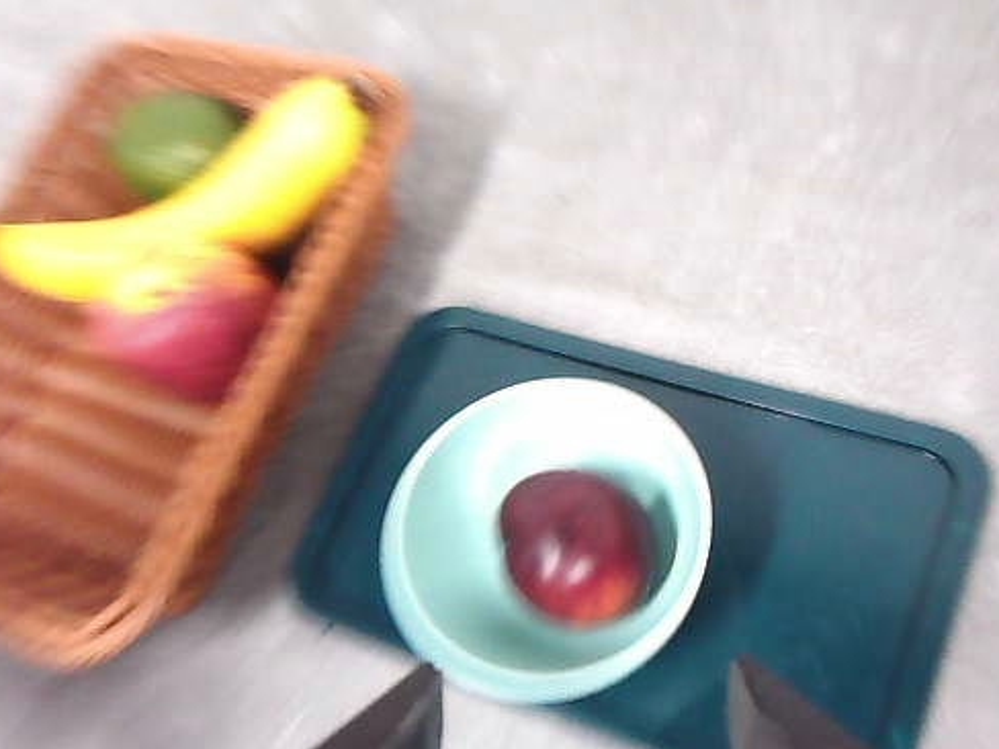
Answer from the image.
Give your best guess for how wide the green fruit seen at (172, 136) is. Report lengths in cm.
5.6 centimetres
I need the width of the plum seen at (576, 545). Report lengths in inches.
2.2 inches
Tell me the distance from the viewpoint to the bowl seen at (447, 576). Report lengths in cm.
36.3 centimetres
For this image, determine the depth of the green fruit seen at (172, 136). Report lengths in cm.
44.1 centimetres
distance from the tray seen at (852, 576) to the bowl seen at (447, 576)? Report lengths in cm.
15.8 centimetres
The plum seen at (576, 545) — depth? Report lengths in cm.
33.0 centimetres
